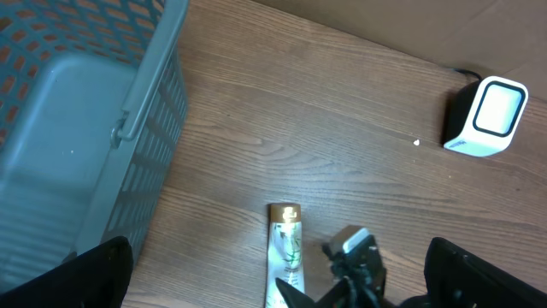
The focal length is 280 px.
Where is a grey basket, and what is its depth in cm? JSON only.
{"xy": [94, 93], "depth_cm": 46.4}
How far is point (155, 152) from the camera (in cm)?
32.9
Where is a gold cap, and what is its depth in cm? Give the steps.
Location: (284, 210)
Endpoints: (271, 213), (300, 213)
Apparent size = 300 - 271 = 29 px
Physical size ~ 4.6 cm
Distance = focal length * physical size / apparent size = 280 * 4.6 / 29 = 44.4 cm
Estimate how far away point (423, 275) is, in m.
0.086
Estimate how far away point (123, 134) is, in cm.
19.3
